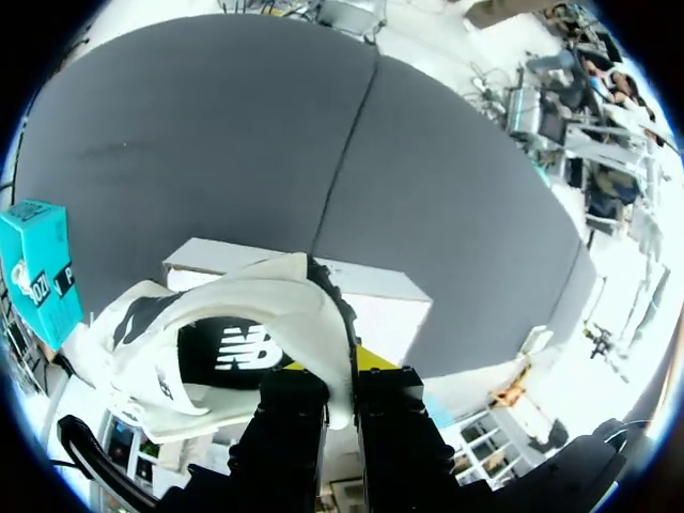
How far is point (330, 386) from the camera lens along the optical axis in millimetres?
85

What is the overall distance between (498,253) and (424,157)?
31.8 cm

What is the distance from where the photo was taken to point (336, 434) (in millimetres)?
2011

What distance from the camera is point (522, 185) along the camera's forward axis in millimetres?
408

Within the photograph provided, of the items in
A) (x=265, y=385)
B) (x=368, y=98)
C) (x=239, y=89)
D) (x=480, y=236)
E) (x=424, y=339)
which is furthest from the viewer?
(x=424, y=339)

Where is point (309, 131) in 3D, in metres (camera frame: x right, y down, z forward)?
(-0.048, -0.187, 0.284)

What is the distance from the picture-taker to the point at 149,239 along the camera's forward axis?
10.82 inches

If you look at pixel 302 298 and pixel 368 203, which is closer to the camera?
pixel 302 298

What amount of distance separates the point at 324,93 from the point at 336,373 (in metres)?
0.344

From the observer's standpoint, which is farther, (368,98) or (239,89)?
(368,98)

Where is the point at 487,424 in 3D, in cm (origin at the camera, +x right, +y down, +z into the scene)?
(280.1, 314.4, 282.2)

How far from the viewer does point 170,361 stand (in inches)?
3.18

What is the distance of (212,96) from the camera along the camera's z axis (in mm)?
223

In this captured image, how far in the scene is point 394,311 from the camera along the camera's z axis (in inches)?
12.32

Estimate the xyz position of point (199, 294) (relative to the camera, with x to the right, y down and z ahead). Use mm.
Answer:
(-70, 16, 93)

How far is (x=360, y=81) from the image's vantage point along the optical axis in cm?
26.5

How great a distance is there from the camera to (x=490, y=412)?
2955 mm

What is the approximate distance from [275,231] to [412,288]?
230 millimetres

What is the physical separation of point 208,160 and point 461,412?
4.107 meters

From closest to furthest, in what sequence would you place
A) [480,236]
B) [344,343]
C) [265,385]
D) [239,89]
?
[265,385]
[344,343]
[239,89]
[480,236]

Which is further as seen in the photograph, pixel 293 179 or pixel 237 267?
pixel 293 179

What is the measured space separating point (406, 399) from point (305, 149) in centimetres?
31.7

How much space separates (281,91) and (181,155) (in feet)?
0.578
